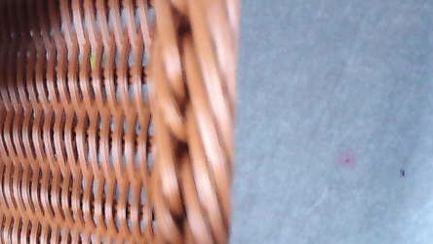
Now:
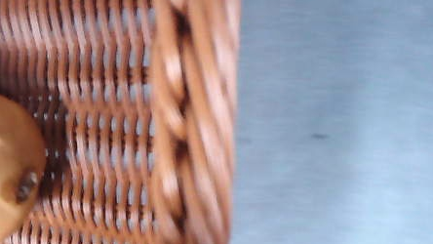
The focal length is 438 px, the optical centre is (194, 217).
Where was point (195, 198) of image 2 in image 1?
moved
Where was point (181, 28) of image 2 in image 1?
moved
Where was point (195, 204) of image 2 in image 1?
moved
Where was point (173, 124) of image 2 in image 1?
moved
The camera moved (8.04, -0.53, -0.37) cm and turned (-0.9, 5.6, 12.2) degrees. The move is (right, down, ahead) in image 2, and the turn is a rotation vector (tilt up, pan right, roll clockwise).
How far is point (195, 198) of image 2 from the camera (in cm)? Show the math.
Same point in image 1: it moved, so can't triangulate
Depth ≈ 8.4 cm
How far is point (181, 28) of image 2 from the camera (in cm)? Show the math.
Same point in image 1: it moved, so can't triangulate
Depth ≈ 8.0 cm
